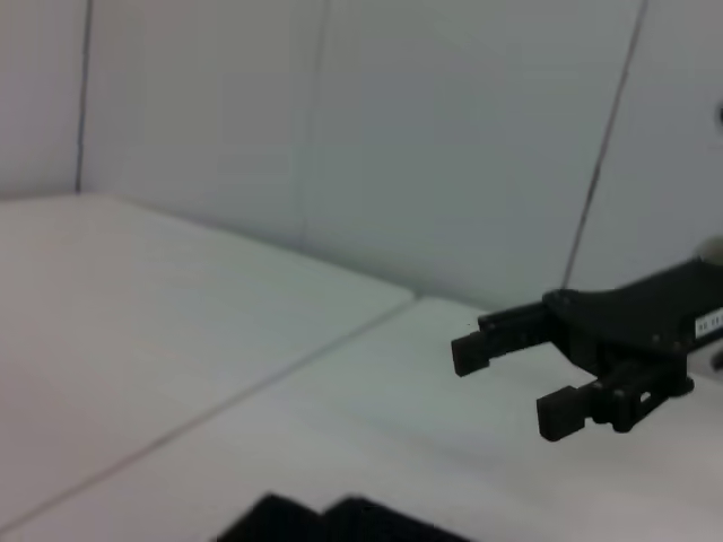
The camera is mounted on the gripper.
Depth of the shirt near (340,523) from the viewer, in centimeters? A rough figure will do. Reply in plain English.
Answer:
From where the picture was taken, the shirt near (340,523) is about 41 centimeters away.
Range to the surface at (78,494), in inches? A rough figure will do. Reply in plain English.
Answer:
The distance between the lens and the surface at (78,494) is 16 inches.
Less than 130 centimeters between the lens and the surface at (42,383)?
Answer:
yes
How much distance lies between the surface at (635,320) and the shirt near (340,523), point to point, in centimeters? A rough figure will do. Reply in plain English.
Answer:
The distance separating the surface at (635,320) and the shirt near (340,523) is roughly 21 centimeters.
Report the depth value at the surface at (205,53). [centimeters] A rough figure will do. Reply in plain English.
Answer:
Seen from the camera, the surface at (205,53) lies at a depth of 97 centimeters.
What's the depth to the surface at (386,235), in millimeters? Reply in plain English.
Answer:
The z-distance from the camera to the surface at (386,235) is 913 millimeters.
